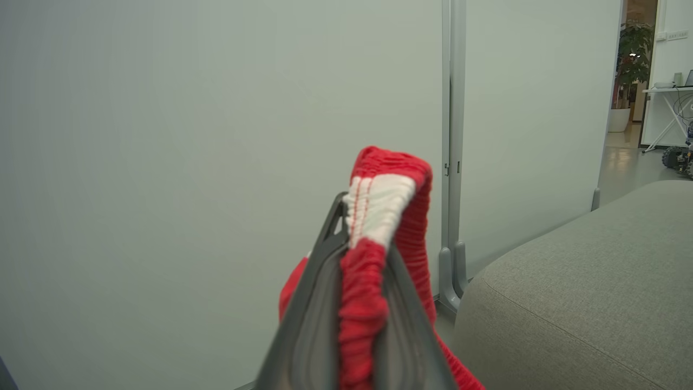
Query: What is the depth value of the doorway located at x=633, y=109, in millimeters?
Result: 3221 millimeters.
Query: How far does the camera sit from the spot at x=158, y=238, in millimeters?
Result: 454 millimeters.
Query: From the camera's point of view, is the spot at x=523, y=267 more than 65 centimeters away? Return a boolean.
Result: False
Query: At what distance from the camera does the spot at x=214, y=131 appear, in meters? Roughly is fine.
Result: 0.45 meters.
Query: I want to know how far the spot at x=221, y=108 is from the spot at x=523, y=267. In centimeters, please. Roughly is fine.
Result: 62 centimeters.
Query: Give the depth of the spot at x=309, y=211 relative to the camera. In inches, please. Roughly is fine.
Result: 23 inches.
